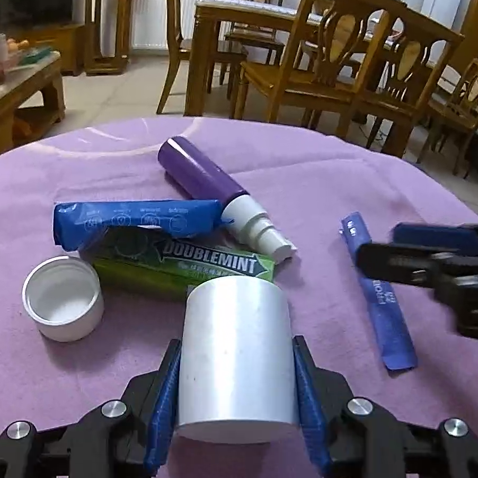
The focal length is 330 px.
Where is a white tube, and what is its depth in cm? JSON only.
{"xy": [237, 361], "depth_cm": 9.3}
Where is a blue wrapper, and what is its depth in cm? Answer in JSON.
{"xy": [78, 222], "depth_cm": 12.1}
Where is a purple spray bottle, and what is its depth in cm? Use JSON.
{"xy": [187, 165], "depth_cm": 18.5}
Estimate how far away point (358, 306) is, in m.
0.16
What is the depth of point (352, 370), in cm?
13.4
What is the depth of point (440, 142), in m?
2.45
